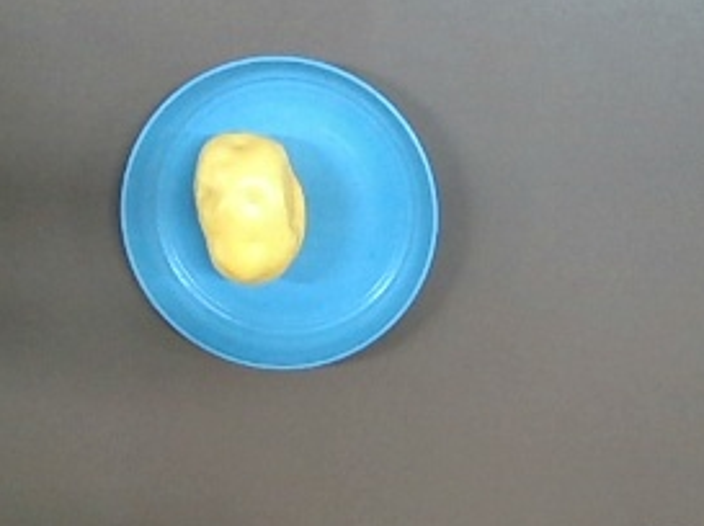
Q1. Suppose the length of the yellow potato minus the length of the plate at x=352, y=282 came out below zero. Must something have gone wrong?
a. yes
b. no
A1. b

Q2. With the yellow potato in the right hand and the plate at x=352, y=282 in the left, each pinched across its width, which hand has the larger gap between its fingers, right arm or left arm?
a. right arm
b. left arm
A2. b

